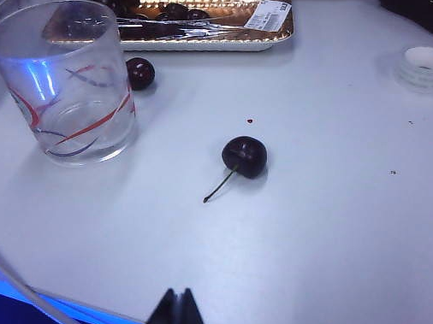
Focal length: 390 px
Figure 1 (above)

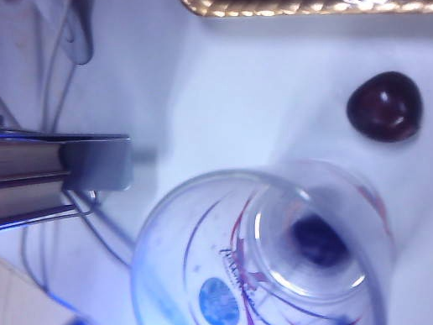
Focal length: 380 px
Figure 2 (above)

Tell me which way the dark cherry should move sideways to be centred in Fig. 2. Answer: left
